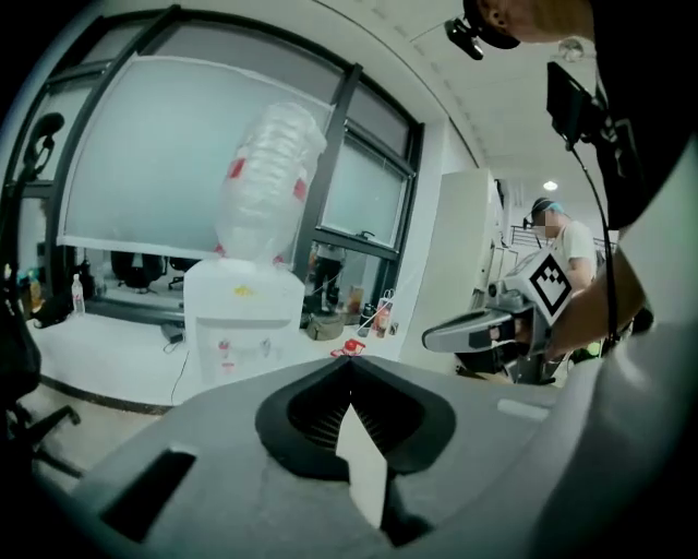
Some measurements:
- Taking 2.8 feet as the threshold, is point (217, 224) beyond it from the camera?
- nope
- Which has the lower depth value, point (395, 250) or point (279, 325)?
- Point (279, 325), it seems.
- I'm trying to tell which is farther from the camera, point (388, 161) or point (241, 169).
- My answer is point (388, 161).
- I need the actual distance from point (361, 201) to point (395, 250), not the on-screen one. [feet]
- Somewhere around 1.8 feet.
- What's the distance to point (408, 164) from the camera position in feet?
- About 4.2 feet.
